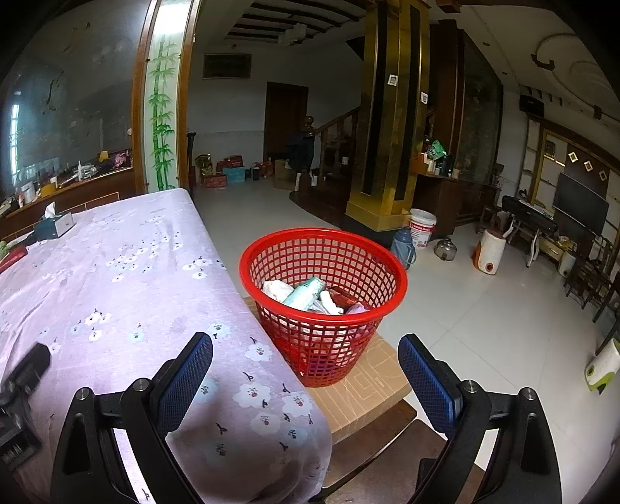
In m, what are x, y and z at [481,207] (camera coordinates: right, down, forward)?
(2.969, -0.998, 3.114)

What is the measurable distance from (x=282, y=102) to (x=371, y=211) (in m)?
3.73

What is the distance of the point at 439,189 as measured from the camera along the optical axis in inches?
79.90

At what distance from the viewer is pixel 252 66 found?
10.989 feet

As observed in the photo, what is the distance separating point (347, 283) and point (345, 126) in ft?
11.35

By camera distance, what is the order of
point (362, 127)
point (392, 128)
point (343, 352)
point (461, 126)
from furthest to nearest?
point (461, 126) → point (362, 127) → point (392, 128) → point (343, 352)

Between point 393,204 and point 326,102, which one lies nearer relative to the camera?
point 393,204

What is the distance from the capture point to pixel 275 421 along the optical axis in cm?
14.1

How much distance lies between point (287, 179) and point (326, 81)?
9.278 feet

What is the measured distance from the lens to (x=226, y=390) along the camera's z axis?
15.7cm

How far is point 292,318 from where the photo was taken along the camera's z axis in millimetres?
214

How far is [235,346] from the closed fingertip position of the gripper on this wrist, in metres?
0.10

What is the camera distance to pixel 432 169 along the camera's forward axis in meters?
1.84

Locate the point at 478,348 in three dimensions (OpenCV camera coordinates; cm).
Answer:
(108.6, 50.8, 114.0)

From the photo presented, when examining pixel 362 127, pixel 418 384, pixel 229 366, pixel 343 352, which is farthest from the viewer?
pixel 362 127

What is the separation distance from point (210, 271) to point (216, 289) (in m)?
0.04

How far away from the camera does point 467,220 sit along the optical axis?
3.06m

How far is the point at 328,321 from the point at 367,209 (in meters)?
1.95

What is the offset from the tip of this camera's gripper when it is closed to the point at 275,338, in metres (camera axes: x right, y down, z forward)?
(-0.036, 0.046, 0.140)

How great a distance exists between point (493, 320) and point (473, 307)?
205mm

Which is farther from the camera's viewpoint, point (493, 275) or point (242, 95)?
point (242, 95)

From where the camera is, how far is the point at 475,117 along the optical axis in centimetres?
240.4

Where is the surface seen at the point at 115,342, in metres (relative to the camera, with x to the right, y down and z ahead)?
(-0.200, 0.079, 0.182)

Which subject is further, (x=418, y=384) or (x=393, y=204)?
(x=393, y=204)

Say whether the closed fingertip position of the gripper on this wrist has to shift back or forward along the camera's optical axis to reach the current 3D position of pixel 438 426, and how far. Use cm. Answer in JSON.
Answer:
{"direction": "back", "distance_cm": 6.9}

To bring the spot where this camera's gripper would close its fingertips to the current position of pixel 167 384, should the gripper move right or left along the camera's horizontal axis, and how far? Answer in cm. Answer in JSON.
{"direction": "left", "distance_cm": 4.9}

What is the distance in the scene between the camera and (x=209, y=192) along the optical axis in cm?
354.6
